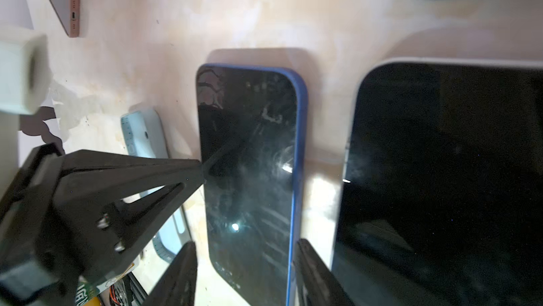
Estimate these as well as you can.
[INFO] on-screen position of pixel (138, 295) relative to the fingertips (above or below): below
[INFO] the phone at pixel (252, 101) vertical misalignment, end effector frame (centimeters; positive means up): 5
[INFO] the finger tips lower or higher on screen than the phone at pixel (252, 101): lower
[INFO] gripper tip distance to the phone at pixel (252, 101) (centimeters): 6
